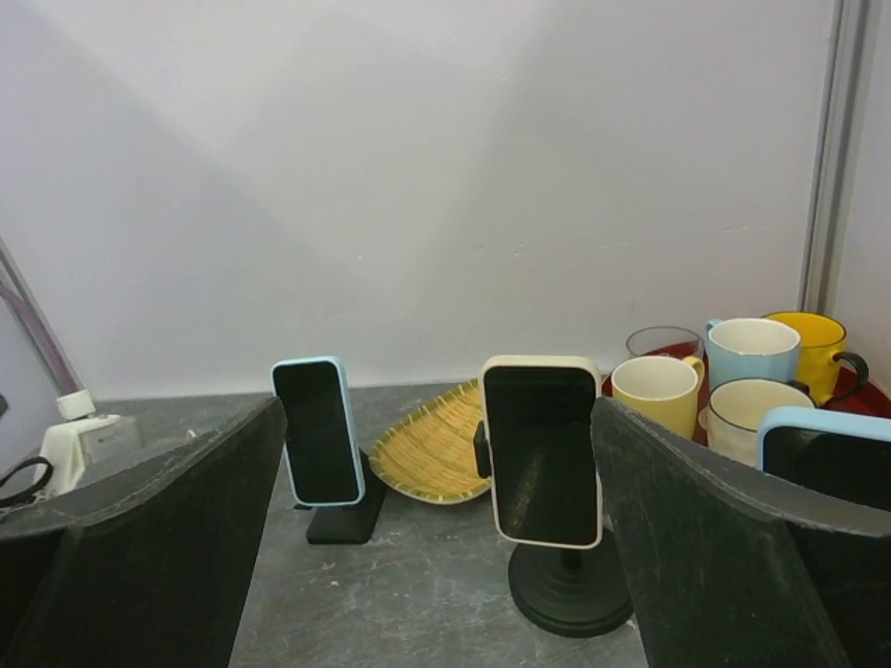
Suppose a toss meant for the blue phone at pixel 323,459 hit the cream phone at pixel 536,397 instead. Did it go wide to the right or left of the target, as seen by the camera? Right.
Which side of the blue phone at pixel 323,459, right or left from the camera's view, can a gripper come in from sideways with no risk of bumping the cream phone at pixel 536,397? Left.
